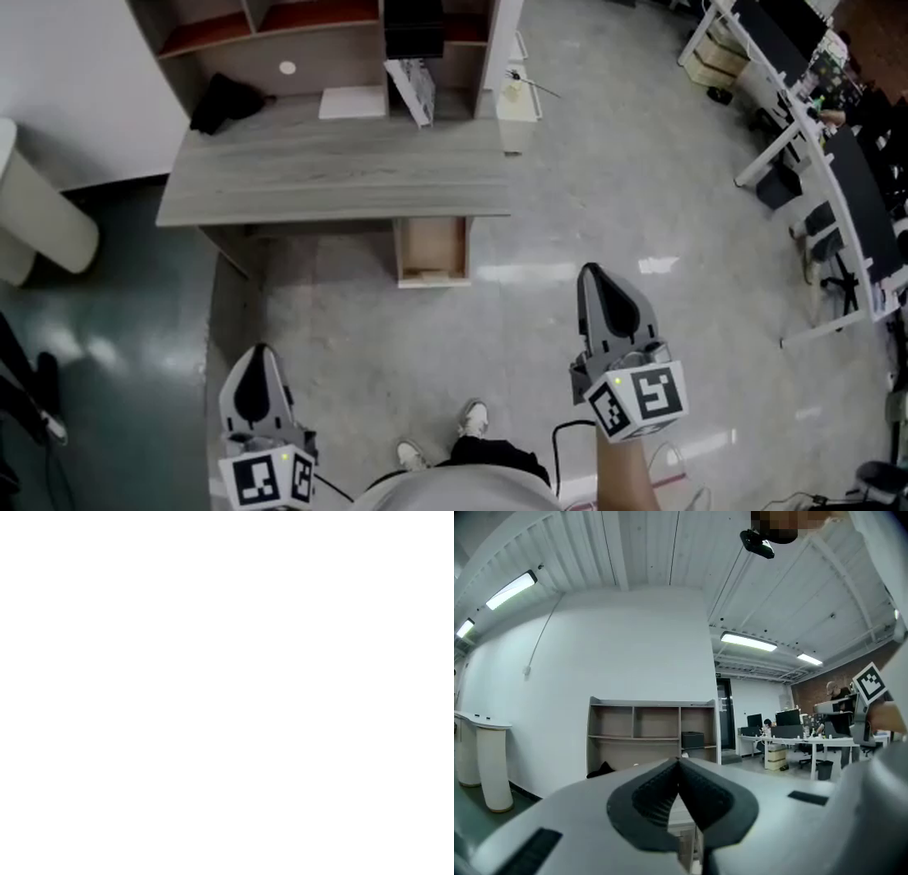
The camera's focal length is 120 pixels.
Q: Tell me which of pixel (621, 634) and pixel (567, 731) sits nearer to the lens.
A: pixel (567, 731)
Q: What distance is pixel (746, 700) from the camera at? Report lengths in meters.
A: 4.20 m
Q: Between pixel (567, 731) and pixel (753, 683), what's the distance? Report lengths in meters.
A: 5.27 m
Q: Please identify which of pixel (694, 613) and pixel (781, 700) is nearest the camera.
A: pixel (694, 613)
Q: So is pixel (768, 637) further from the camera than 5 m, would you say? Write 1 for yes and 0 for no.
A: 0
